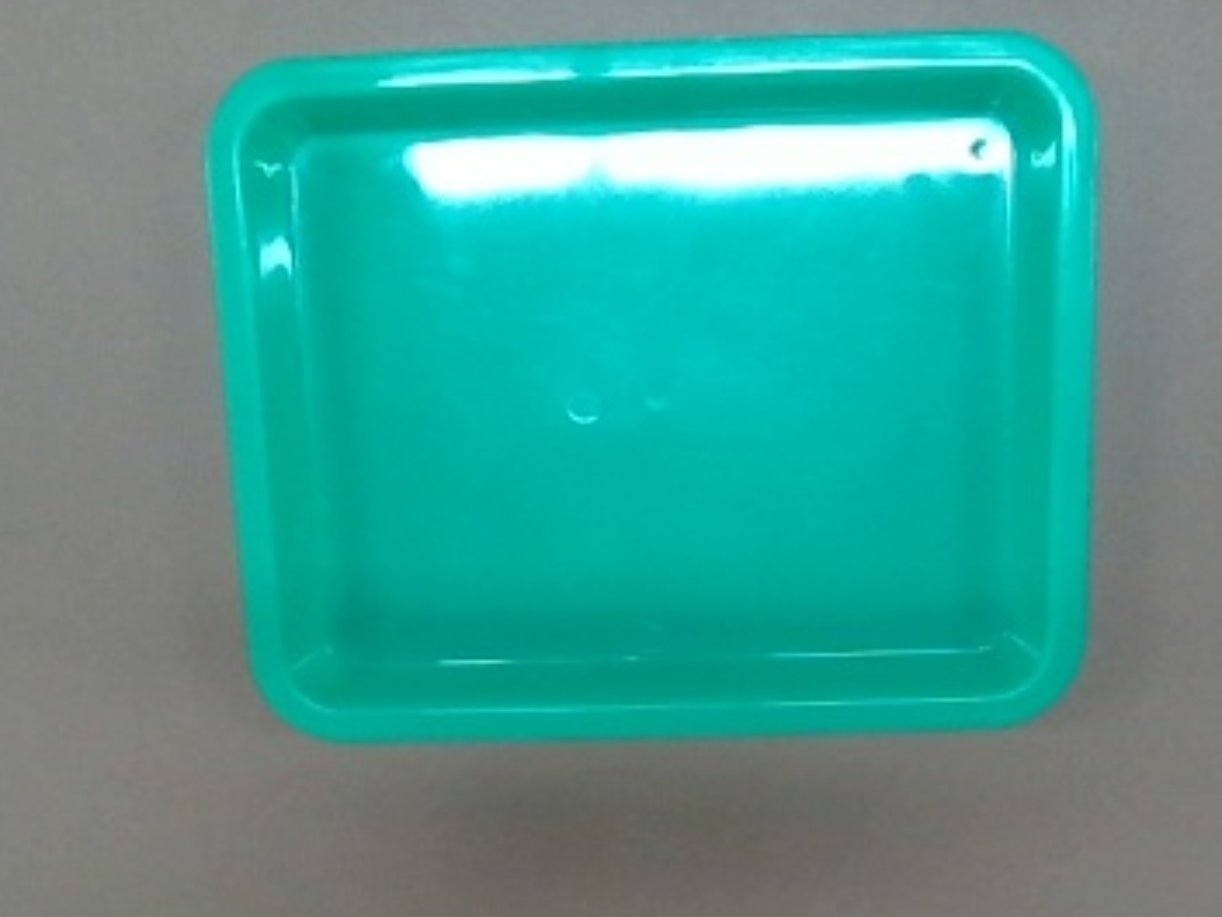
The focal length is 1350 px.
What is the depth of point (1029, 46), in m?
0.488
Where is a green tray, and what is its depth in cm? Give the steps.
Pixel: (661, 369)
Edge pixels: (230, 403), (1087, 376)
Size in pixels = sqrt((1087 - 230)**2 + (403 - 376)**2) = 857 px
True size ~ 32.7 cm
Depth = focal length * true size / size in pixels = 1350 * 32.7 / 857 = 51.5 cm
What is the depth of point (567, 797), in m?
0.576
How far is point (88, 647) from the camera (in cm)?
57.0
